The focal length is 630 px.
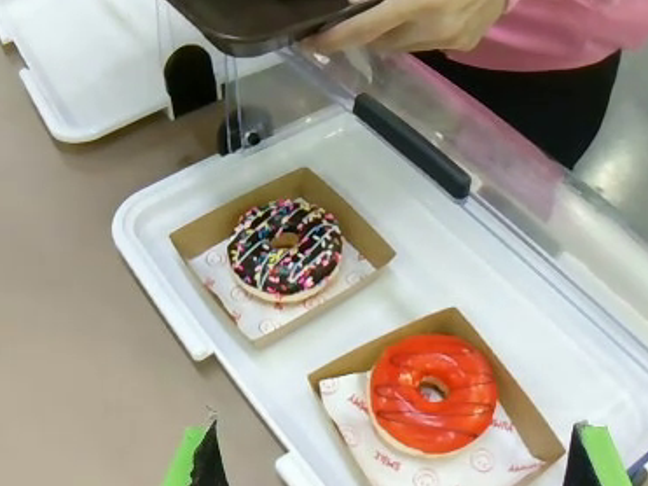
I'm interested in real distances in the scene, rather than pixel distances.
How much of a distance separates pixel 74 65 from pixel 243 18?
40.5cm

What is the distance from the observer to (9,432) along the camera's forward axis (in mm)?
436

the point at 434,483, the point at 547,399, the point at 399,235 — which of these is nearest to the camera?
the point at 434,483

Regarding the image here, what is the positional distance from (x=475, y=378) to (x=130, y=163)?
400mm

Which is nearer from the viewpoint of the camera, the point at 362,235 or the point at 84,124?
the point at 362,235

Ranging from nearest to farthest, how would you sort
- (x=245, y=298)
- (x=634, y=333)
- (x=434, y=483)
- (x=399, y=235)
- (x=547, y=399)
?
(x=634, y=333), (x=434, y=483), (x=547, y=399), (x=245, y=298), (x=399, y=235)

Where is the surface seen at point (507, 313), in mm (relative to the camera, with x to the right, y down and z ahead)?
(151, 58, 504)

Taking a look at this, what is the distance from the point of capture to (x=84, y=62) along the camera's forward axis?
2.404ft

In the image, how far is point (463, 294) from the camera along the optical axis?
0.515m

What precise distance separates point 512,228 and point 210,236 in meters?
0.282

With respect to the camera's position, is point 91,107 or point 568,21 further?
point 91,107

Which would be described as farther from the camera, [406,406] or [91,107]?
[91,107]

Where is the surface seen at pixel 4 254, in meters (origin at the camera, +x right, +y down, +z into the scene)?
(-0.303, 0.009, 0.548)

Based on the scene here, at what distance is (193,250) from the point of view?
0.531 metres

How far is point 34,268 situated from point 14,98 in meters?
0.279

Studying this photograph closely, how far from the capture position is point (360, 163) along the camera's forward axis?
1.994 feet

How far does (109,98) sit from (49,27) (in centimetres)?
22.3

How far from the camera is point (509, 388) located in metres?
0.437

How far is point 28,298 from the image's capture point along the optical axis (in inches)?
20.32

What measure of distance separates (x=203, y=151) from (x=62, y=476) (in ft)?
1.137

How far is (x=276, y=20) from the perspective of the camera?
16.55 inches

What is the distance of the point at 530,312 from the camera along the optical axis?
19.86 inches

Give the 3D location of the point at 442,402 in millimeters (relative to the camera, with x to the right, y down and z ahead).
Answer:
(82, 111, 425)
